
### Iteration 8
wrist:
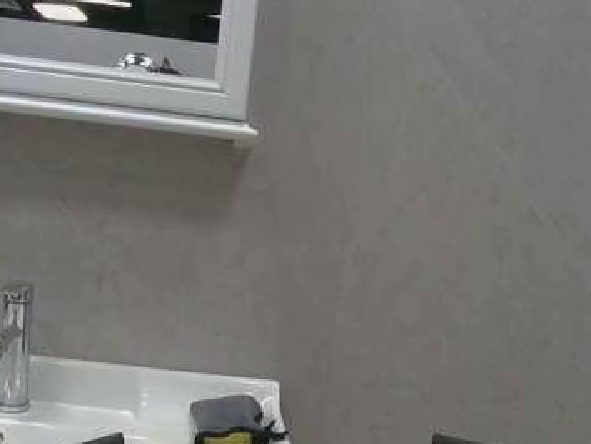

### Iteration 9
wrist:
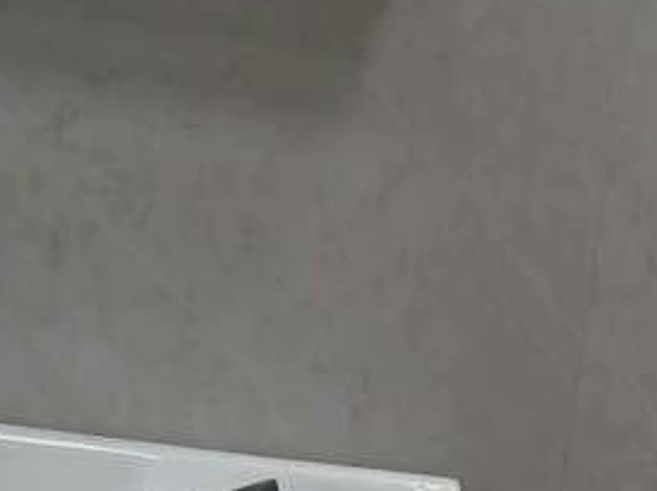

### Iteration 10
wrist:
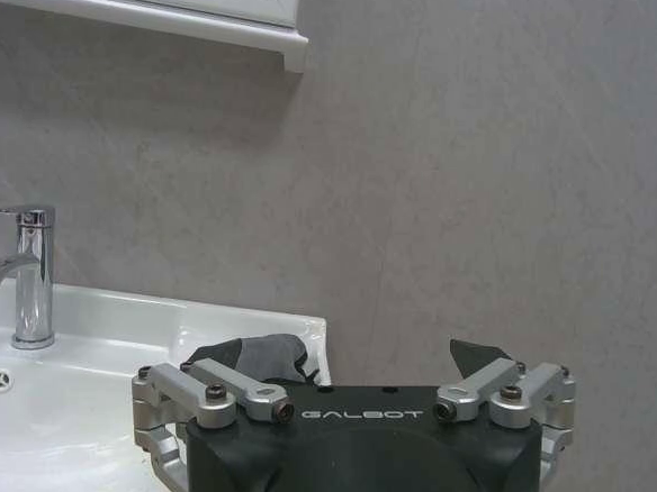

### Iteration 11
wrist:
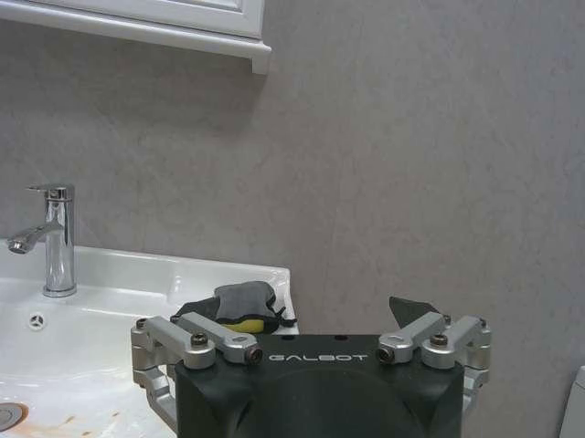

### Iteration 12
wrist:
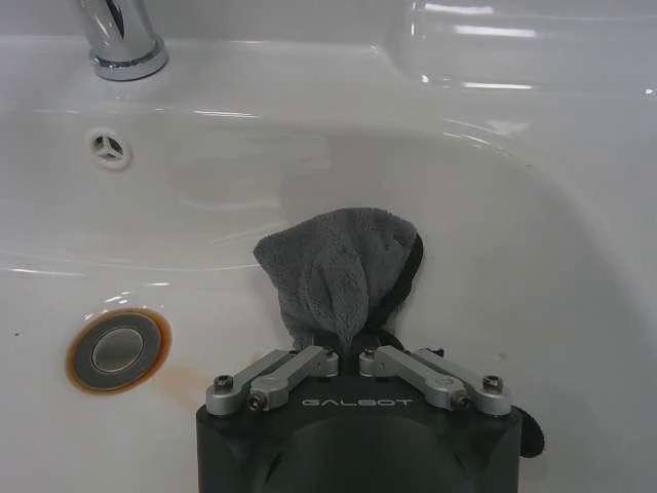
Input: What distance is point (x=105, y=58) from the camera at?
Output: 10.1 in
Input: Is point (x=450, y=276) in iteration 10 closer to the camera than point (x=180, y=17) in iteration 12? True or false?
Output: False
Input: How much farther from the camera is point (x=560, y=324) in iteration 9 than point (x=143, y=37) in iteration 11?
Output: 4.9 in
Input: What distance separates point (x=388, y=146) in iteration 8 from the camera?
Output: 41.5 in
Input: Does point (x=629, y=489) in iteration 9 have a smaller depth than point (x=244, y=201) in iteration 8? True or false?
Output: True
